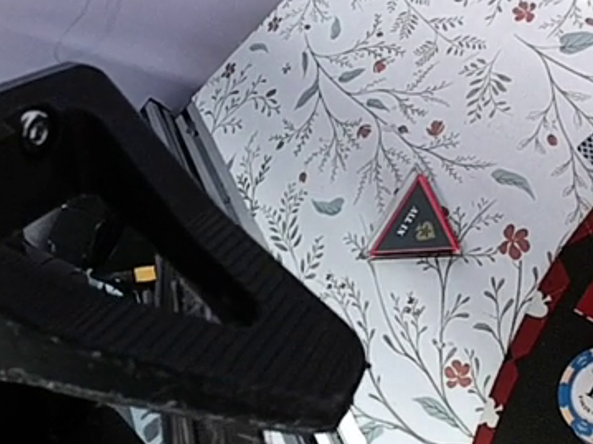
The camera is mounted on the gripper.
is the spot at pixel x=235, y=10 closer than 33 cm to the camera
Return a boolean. false
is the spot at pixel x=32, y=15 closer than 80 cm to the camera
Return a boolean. true
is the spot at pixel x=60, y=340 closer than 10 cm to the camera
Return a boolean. true
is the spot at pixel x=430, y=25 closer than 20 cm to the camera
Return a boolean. false
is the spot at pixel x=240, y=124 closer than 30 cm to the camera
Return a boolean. false
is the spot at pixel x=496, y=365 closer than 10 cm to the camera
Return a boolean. false
